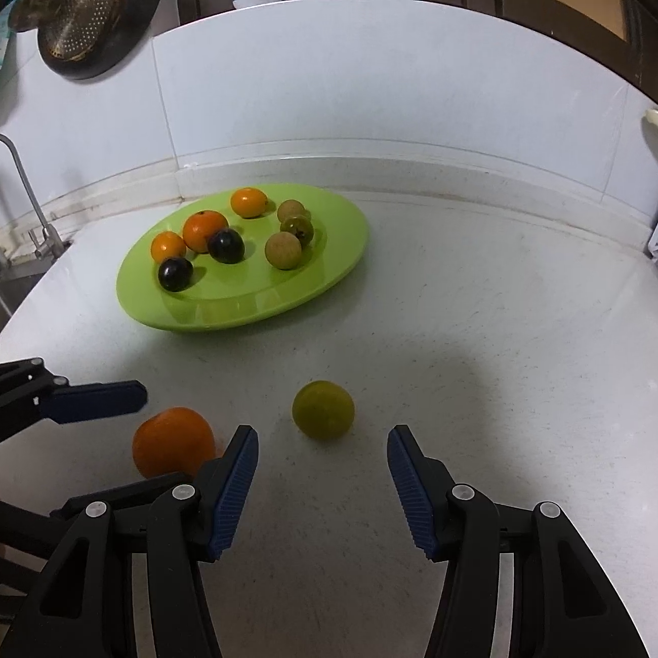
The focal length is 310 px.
Q1. Length of the straight line joining the green fruit at pixel x=323, y=409 and the green plate at pixel x=338, y=253?
(a) 503 millimeters (b) 253 millimeters (c) 127 millimeters
A1. (c) 127 millimeters

Q2. 70 millimeters wide hole, the green fruit at pixel x=323, y=409 pass or not
(a) No (b) Yes
A2. (b) Yes

Q3. What is the depth value of the green plate at pixel x=338, y=253?
(a) 221 millimeters (b) 106 millimeters (c) 51 millimeters
A3. (a) 221 millimeters

